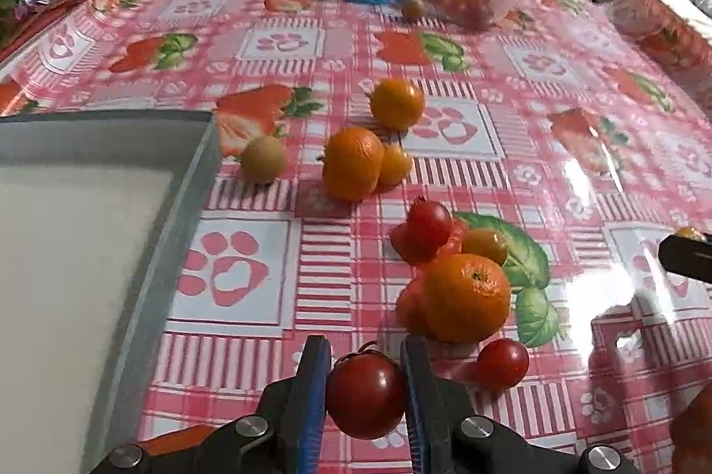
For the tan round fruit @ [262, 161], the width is 2.6cm.
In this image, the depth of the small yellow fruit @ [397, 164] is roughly 22.9cm.
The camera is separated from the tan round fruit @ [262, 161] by 21.8cm.
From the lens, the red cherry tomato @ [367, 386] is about 10.2cm away.
